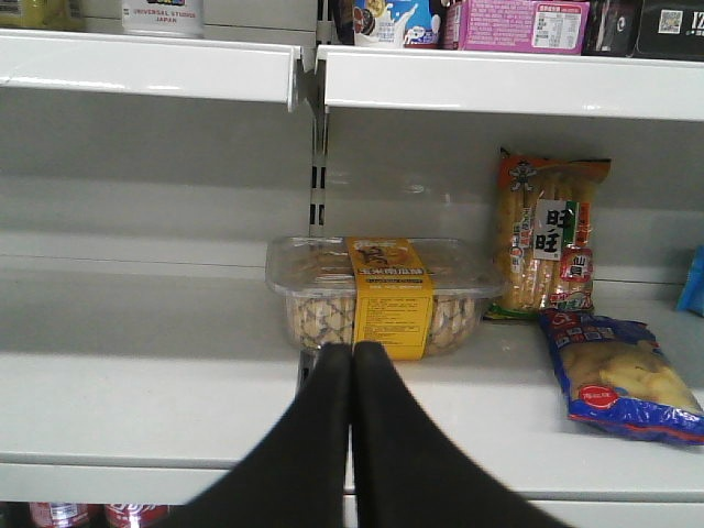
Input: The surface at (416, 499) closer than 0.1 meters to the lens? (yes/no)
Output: yes
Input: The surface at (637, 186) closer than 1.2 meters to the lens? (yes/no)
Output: yes
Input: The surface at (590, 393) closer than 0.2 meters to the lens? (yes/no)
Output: no
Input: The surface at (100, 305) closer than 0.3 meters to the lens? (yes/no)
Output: no
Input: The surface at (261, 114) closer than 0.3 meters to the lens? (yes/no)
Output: no
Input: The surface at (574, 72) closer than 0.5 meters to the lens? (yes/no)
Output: yes
